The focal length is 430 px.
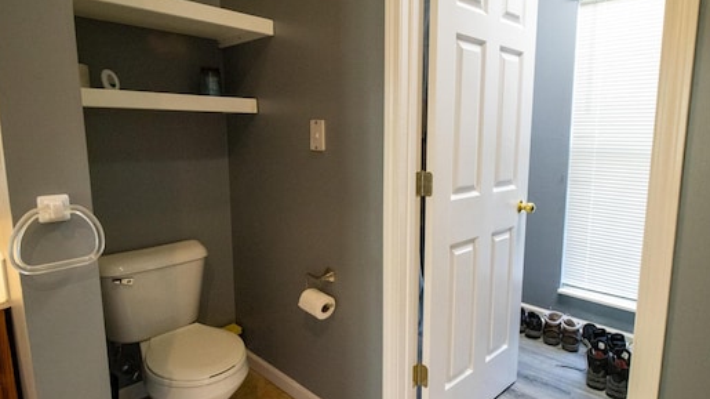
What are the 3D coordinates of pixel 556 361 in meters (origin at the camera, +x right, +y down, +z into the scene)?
(1.15, 0.92, 2.35)

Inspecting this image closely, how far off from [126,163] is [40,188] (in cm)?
101

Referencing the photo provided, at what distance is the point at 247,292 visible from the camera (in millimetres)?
2286

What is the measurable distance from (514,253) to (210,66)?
5.71 feet

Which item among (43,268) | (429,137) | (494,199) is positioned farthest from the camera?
(494,199)

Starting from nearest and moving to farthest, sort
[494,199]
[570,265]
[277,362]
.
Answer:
[494,199] → [277,362] → [570,265]

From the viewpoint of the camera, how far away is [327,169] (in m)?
1.71

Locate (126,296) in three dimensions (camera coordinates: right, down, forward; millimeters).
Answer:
(-911, 387, 1785)

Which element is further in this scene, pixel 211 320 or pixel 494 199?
pixel 211 320

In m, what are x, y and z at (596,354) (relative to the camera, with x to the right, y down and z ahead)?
(1.24, 0.79, 2.10)

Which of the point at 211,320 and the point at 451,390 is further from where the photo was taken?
the point at 211,320

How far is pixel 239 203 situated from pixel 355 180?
0.87m

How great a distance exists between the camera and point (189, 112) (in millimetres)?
2109

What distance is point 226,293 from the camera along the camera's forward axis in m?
2.36

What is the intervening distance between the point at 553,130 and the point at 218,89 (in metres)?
1.97

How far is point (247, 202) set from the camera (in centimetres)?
219

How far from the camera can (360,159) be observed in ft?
5.18

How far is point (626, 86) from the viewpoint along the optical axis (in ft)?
7.51

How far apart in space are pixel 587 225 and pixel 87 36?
274 cm

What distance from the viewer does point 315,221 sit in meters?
1.81

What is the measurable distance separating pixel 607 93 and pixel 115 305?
8.82 ft

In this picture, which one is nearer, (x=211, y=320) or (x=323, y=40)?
(x=323, y=40)

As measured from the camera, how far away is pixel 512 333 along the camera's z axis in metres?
2.07
